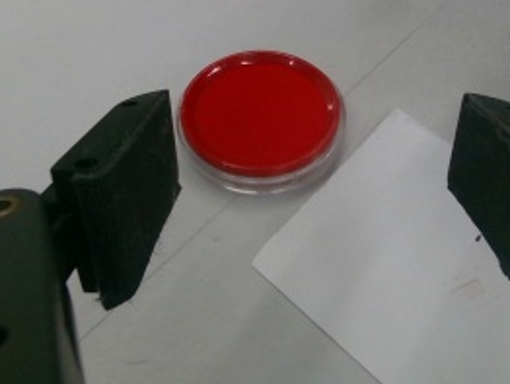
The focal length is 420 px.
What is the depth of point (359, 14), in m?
0.266
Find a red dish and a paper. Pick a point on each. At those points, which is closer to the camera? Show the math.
Red dish: at (261, 121), depth: about 19.9 cm
Paper: at (417, 256), depth: about 17.6 cm
Compare the depths: 17.6 < 19.9
Closer to the camera: paper
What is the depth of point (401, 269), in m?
0.172
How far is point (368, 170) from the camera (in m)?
0.199
